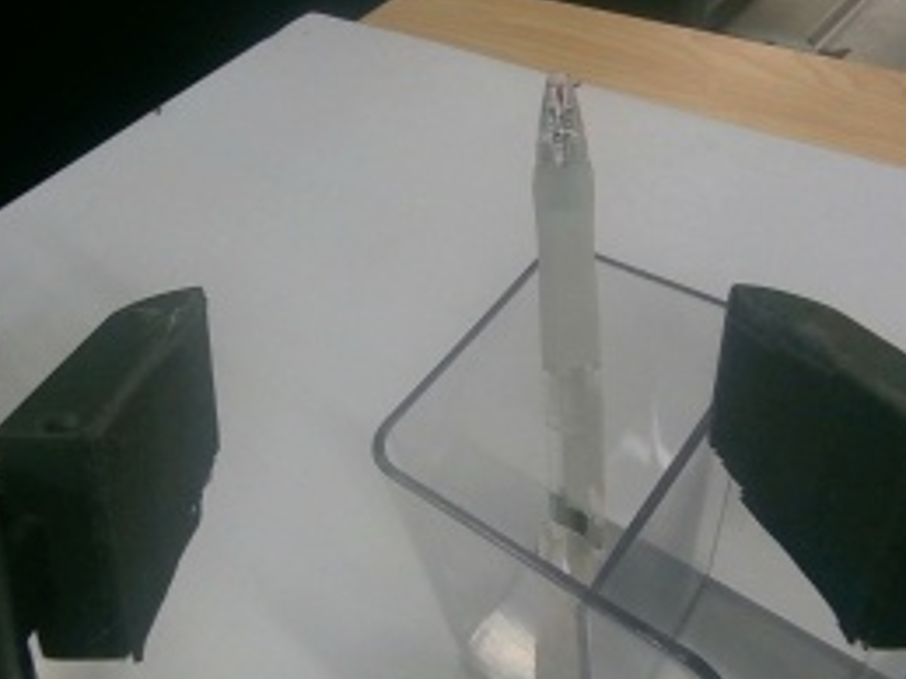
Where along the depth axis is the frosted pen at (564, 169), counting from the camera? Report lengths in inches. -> Approx. 5.5 in
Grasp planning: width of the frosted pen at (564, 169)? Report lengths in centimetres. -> Approx. 1.1 cm
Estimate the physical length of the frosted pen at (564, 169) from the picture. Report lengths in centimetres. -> Approx. 9.1 cm
